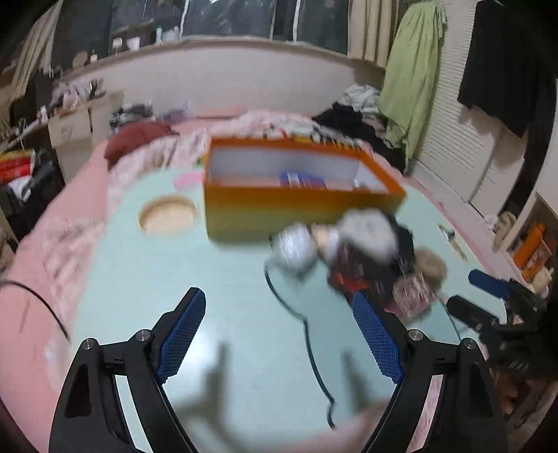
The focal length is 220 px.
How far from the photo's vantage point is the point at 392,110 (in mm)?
986

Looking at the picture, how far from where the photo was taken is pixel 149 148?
558 millimetres

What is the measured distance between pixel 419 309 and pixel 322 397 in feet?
0.40

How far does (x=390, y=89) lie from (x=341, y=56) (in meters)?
0.44

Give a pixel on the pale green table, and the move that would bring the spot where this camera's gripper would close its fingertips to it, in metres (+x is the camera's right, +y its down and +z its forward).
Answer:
(157, 286), offset (-0.106, 0.012, 0.035)

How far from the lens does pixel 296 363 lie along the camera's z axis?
0.456 ft

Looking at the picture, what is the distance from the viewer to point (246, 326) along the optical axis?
0.514ft

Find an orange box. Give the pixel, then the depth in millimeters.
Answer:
(303, 206), 207 millimeters

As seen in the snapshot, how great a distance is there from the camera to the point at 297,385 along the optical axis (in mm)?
126

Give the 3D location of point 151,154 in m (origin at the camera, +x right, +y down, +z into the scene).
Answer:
(-0.387, -0.241, 0.547)

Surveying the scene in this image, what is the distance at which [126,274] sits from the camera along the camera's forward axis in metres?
0.17

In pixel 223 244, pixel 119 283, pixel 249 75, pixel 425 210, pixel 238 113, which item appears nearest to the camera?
pixel 119 283

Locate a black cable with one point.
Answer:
(306, 329)

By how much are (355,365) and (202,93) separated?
1.50 meters

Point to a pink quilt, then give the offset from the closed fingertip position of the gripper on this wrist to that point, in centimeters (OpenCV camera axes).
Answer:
(146, 157), offset (-38.4, -25.8, 38.9)

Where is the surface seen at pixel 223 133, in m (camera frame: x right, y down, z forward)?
(-0.232, -0.427, 0.831)

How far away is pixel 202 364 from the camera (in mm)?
127

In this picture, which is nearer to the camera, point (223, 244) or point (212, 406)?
point (212, 406)

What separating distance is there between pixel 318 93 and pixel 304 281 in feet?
4.81

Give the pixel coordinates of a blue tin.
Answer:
[302,179]

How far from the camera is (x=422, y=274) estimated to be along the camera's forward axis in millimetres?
201

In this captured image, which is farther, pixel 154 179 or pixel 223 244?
pixel 154 179
